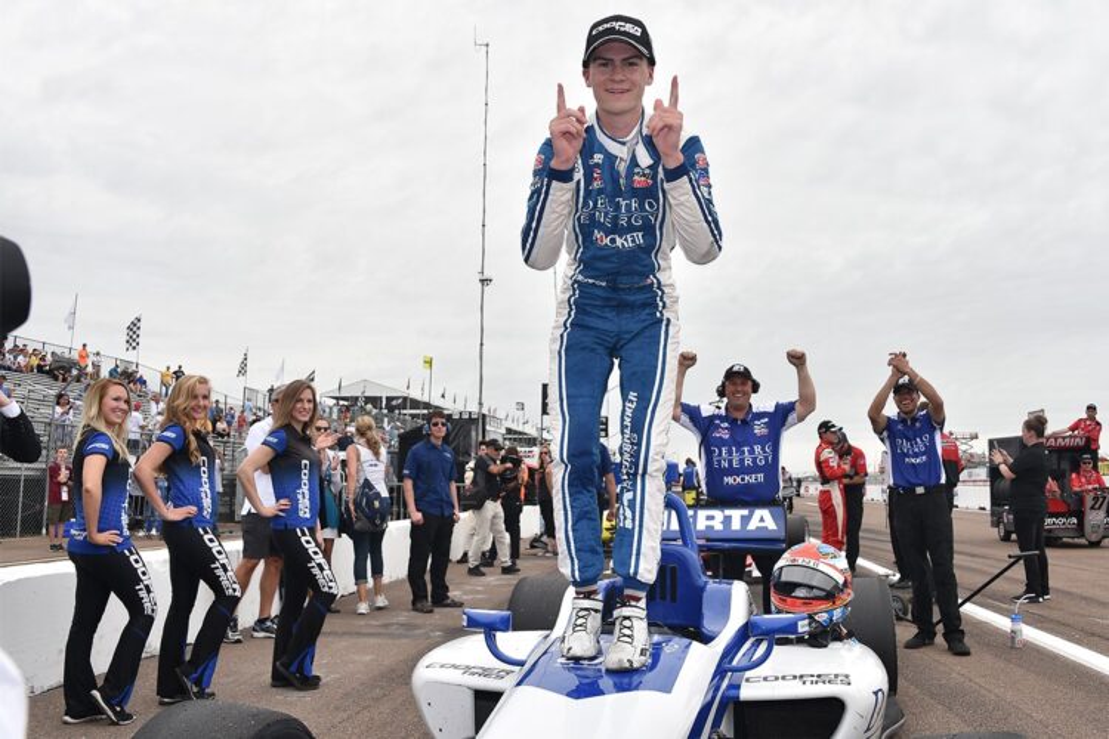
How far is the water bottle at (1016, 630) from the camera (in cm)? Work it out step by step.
Edge pixels: (1015, 612), (1017, 648)
Physical size ≈ 25.8 cm
Size in pixels = sqrt((1017 - 1015)^2 + (648 - 612)^2) = 36 px
Focal length ≈ 930 px
Distance from the camera = focal length * physical size / size in pixels = 930 * 25.8 / 36 = 666.5 cm
